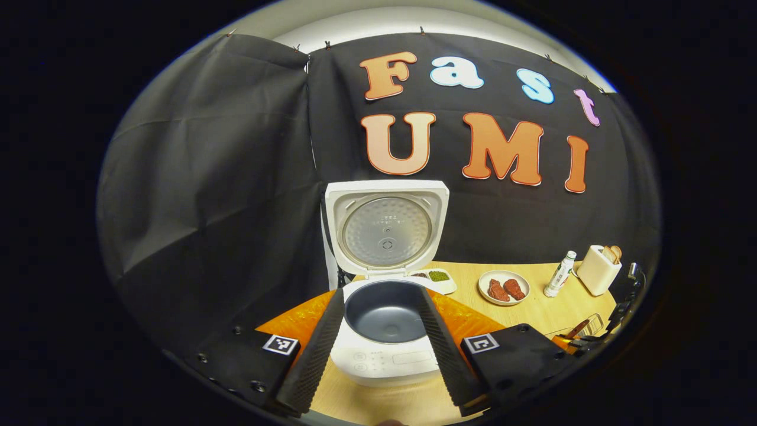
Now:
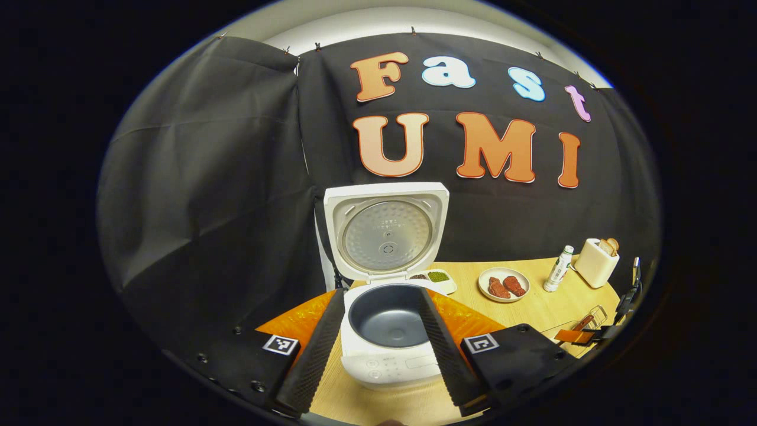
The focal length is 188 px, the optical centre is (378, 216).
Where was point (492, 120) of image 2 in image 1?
[500, 121]
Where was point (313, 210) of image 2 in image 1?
[319, 205]
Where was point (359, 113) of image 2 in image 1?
[367, 112]
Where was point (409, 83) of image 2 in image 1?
[417, 82]
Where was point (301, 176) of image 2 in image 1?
[309, 171]
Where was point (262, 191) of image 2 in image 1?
[269, 186]
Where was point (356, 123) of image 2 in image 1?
[364, 121]
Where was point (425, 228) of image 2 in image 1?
[424, 226]
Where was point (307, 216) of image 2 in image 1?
[313, 211]
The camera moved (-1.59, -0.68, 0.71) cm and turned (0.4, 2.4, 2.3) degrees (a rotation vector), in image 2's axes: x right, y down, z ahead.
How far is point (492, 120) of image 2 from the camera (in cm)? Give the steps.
In image 1: (500, 121)
Lens distortion: too large to triangulate
Estimated depth ≈ 54.8 cm
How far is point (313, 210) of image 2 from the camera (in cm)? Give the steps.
In image 1: (319, 205)
Lens distortion: small
Corrected for the turn = (319, 205) rotated by (-0.4, -2.4, -2.3) degrees = (310, 209)
Shift in x = 310 - 313 = -3 px, too small to triangulate
Estimated depth ≈ 101.3 cm
